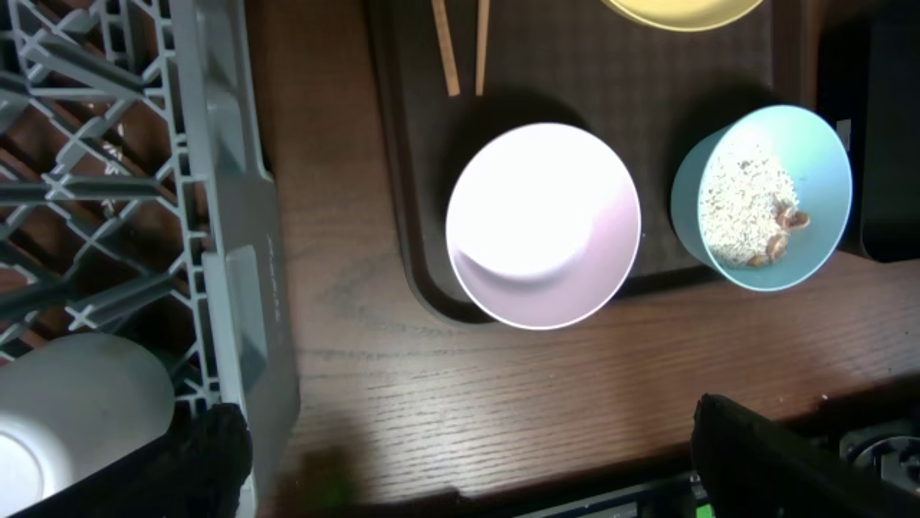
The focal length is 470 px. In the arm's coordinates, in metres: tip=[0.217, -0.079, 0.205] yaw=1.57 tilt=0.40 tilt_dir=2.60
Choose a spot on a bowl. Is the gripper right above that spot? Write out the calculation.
Bowl: at (544, 222)
Where the gripper would land: (389, 274)
Gap right in the picture ≈ 0.102 m
Gap up in the picture ≈ 0.035 m
Picture right, in the arm's axes = (cos(yaw), sin(yaw)) = (cos(1.57), sin(1.57)) = (0.001, 1.000)
Picture up, in the arm's axes = (-sin(yaw), cos(yaw)) = (-1.000, 0.001)
Move = gap right · picture right + gap up · picture up = 0.102 · (0.001, 1.000) + 0.035 · (-1.000, 0.001) = (-0.035, 0.102) m
Target = tip + move = (0.217, -0.079) + (-0.035, 0.102) = (0.182, 0.023) m
Distance to move = √((-0.035)² + 0.102²) = 0.108 m
Lined up (within 0.02 m)? 0.108 ≥ 0.02, so no
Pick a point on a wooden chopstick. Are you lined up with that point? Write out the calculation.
Wooden chopstick: at (480, 43)
Where the gripper would land: (389, 274)
Gap right in the picture ≈ 0.057 m
Gap up in the picture ≈ 0.147 m
Picture right, in the arm's axes = (cos(yaw), sin(yaw)) = (cos(1.57), sin(1.57)) = (0.001, 1.000)
Picture up, in the arm's axes = (-sin(yaw), cos(yaw)) = (-1.000, 0.001)
Move = gap right · picture right + gap up · picture up = 0.057 · (0.001, 1.000) + 0.147 · (-1.000, 0.001) = (-0.147, 0.057) m
Target = tip + move = (0.217, -0.079) + (-0.147, 0.057) = (0.070, -0.022) m
Distance to move = √((-0.147)² + 0.057²) = 0.158 m
Lined up (within 0.02 m)? 0.158 ≥ 0.02, so no
